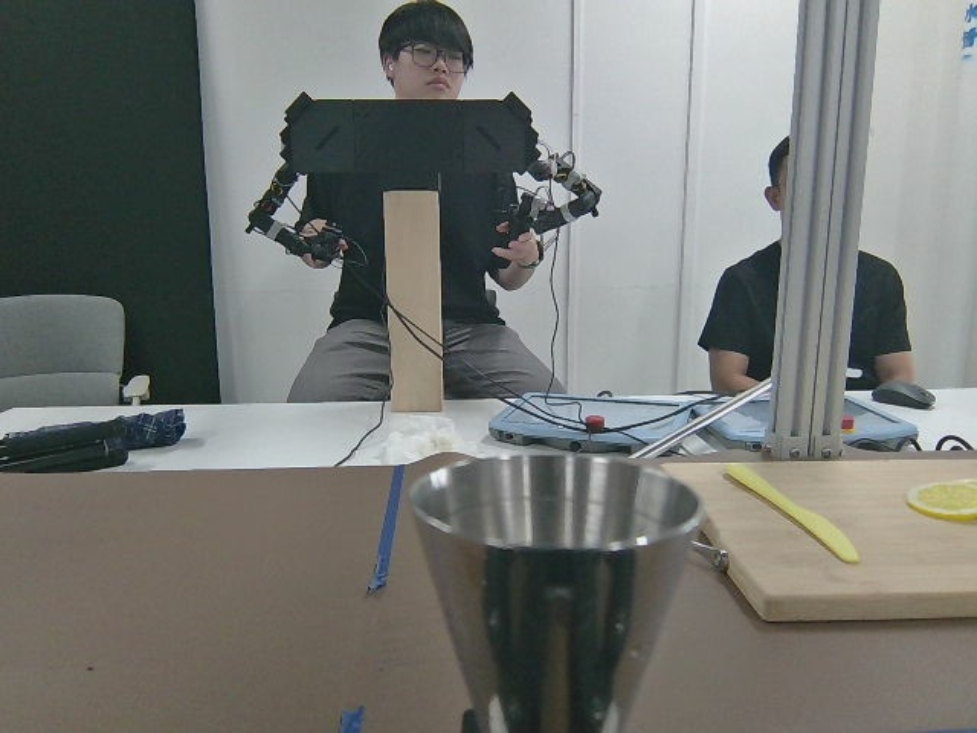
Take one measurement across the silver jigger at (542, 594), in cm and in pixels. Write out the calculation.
True size ≈ 4.8 cm
Edges: (438, 594), (672, 594)
Size in pixels = 672 - 438 = 234 px
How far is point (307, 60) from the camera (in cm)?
235.7
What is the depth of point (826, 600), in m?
0.412
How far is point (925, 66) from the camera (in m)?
2.464
